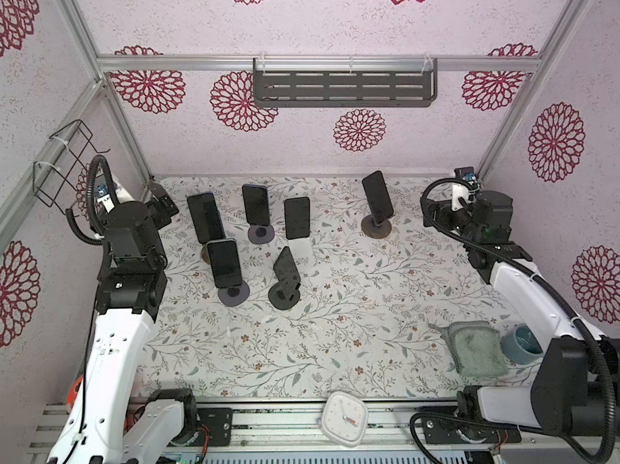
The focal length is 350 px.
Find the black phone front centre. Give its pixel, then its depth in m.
(286, 270), 0.875 m
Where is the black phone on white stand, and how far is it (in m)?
(295, 206), 0.960 m
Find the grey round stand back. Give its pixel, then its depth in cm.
(260, 235), 108.4 cm
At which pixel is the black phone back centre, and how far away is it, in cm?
(257, 207), 99.6 cm
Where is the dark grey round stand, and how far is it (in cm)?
(283, 296), 88.6 cm
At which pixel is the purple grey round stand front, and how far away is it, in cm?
(231, 296), 95.2 cm
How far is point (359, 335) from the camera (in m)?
0.885
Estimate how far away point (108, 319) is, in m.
0.479
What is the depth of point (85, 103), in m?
0.897
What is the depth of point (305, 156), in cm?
123.3
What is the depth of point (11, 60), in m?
0.690
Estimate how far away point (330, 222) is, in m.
1.118
